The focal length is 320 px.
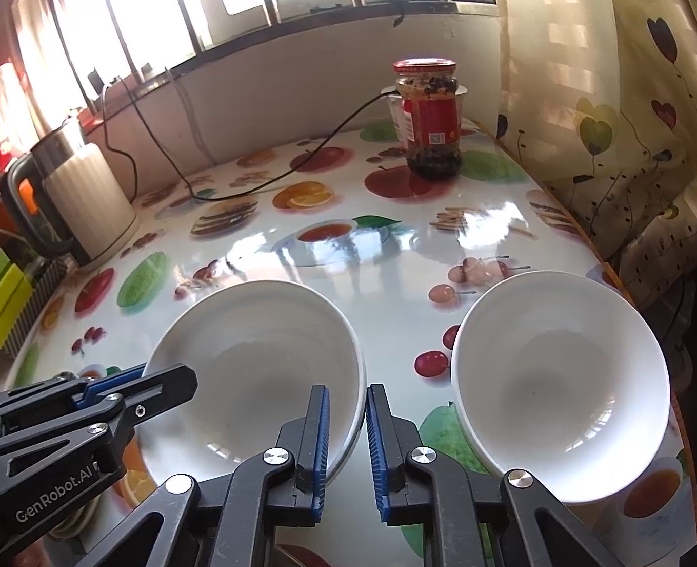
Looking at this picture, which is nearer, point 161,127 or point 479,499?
point 479,499

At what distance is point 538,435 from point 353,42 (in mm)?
548

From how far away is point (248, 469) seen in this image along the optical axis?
0.225 ft

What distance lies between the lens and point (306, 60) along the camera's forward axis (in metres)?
0.422

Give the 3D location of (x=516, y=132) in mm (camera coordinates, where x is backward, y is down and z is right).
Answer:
(-386, -230, 250)

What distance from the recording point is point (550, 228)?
0.244 metres

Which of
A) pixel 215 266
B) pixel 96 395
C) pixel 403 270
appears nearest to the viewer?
pixel 96 395

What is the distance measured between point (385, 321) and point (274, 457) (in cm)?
14.8

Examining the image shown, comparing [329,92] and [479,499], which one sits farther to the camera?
[329,92]

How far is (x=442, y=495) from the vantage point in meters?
0.059

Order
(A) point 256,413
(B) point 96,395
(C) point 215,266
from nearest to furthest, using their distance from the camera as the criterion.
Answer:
(B) point 96,395, (A) point 256,413, (C) point 215,266

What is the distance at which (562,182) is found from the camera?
0.369 metres

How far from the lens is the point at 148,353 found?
9.35 inches

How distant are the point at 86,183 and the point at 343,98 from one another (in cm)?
43.1

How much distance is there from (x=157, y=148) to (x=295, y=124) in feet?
0.921

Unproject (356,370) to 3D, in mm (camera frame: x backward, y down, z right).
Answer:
(-118, 33, 3)

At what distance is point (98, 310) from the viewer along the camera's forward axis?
0.304 meters

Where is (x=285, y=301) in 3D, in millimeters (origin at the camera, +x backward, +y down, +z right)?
(-149, 8, -30)

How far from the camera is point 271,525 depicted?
2.27 inches

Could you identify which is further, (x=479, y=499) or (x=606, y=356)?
(x=606, y=356)

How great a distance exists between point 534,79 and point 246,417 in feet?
1.642

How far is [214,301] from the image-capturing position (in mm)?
153

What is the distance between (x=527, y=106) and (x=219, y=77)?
0.491 metres
